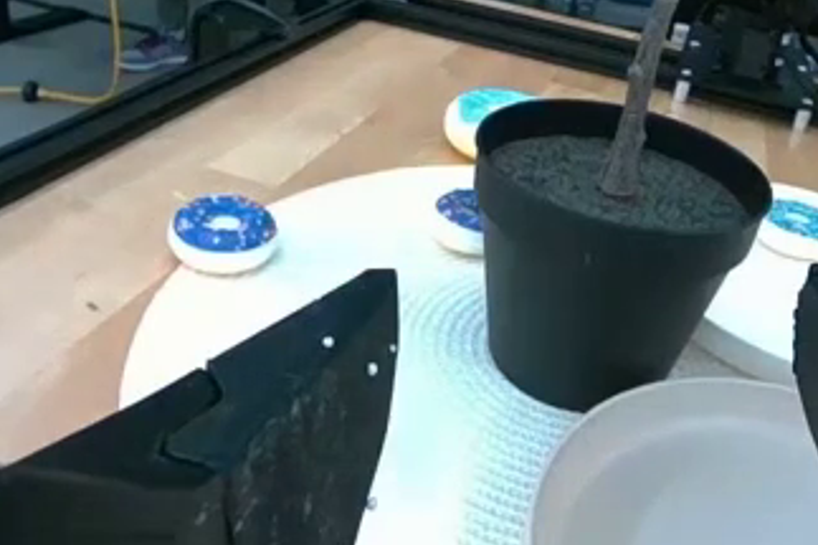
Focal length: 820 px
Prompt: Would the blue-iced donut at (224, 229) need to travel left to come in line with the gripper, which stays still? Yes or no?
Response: No

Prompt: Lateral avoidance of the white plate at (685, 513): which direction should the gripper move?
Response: Left

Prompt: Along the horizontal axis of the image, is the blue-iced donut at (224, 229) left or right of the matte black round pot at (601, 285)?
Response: Left

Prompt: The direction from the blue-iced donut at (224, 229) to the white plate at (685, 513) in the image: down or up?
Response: Down

